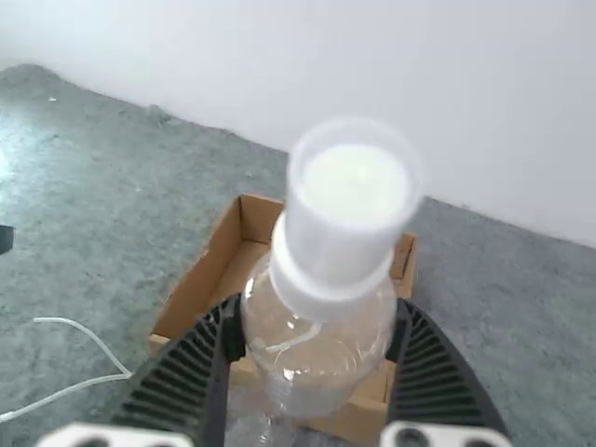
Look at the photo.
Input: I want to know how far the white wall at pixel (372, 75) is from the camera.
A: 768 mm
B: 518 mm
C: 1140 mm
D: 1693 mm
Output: B
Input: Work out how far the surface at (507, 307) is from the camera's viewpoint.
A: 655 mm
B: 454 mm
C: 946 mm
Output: B
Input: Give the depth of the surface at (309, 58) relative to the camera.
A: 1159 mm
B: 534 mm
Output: B
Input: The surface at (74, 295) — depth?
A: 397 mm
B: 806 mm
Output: A
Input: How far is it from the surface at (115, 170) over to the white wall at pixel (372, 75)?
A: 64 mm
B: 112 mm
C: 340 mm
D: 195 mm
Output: C
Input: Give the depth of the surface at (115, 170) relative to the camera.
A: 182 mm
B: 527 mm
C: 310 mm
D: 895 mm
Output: B
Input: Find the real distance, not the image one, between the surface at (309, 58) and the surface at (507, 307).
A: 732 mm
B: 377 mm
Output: B
